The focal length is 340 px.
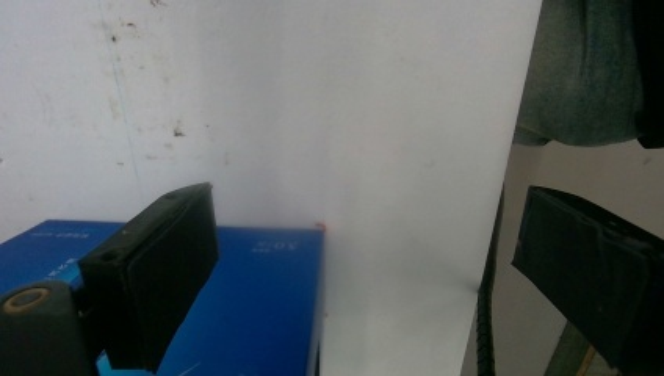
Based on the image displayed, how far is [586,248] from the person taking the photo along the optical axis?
2.87 inches

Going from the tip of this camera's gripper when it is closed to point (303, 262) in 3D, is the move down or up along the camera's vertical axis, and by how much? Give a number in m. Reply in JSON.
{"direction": "down", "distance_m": 0.045}

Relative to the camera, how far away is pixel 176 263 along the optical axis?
0.257 ft

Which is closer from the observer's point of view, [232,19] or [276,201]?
[232,19]

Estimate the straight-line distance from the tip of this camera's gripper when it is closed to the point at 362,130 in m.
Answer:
0.155

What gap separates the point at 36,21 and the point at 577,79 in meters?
0.462

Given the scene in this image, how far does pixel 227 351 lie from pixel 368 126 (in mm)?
175

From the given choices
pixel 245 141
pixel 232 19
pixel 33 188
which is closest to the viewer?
pixel 232 19

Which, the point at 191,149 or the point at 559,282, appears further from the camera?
the point at 191,149

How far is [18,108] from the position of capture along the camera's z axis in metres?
0.260

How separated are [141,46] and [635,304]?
0.289 metres

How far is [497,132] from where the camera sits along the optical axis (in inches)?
10.12

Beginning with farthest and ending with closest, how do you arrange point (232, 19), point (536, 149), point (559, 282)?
point (536, 149) > point (232, 19) > point (559, 282)

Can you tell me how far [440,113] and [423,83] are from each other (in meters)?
0.026

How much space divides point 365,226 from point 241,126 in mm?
129

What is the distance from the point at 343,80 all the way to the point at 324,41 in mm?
29

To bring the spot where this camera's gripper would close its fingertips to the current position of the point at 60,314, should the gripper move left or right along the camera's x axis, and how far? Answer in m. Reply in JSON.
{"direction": "left", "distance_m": 0.054}

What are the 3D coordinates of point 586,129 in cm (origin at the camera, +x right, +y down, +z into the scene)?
(27.9, -6.5, 37.0)

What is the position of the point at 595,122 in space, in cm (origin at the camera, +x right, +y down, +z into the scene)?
(28.3, -7.0, 36.2)

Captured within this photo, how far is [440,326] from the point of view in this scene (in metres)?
0.328

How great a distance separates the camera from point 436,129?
0.844ft

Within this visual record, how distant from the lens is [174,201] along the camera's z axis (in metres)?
0.086

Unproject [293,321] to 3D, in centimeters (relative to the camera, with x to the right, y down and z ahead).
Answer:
(-2.2, 7.5, 19.0)

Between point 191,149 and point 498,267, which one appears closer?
point 191,149

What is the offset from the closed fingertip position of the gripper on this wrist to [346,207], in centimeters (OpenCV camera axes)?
(0.2, 0.9, 17.0)

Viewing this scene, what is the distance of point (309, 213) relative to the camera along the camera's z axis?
28.6 centimetres

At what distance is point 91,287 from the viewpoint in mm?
61
